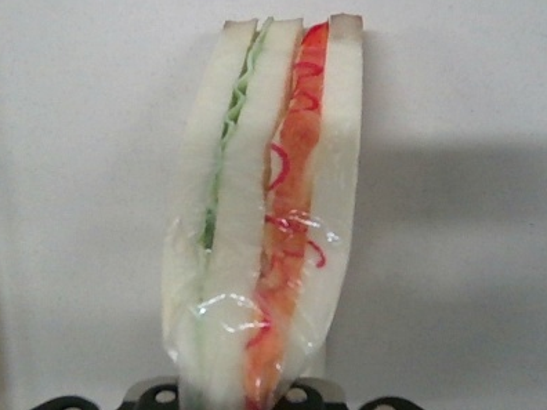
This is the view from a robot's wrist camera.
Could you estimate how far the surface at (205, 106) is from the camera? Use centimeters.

That's 15.2 centimeters.

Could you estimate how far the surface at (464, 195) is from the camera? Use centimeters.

That's 20.3 centimeters.

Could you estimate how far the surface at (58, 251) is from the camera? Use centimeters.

That's 22.8 centimeters.

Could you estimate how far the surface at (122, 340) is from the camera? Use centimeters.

That's 23.5 centimeters.

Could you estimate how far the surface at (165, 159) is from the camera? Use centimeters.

That's 21.3 centimeters.

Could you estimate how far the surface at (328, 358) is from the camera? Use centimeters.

That's 22.7 centimeters.

